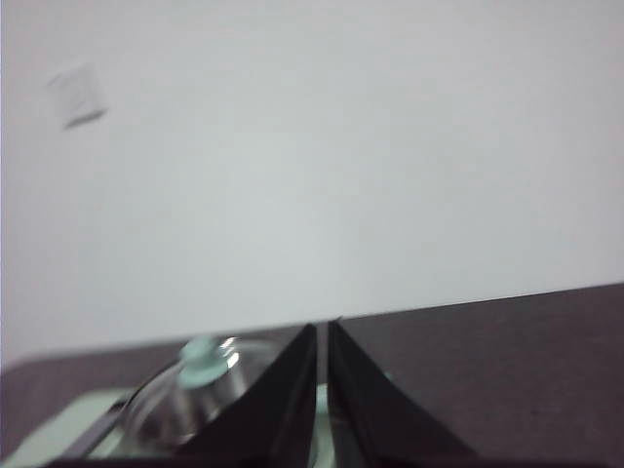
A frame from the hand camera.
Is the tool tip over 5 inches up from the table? Yep
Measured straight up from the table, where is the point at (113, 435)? Around 4 inches
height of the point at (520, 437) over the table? Around 0 inches
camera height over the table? Around 14 inches
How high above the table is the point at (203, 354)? Around 7 inches
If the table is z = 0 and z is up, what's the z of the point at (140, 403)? Around 6 inches
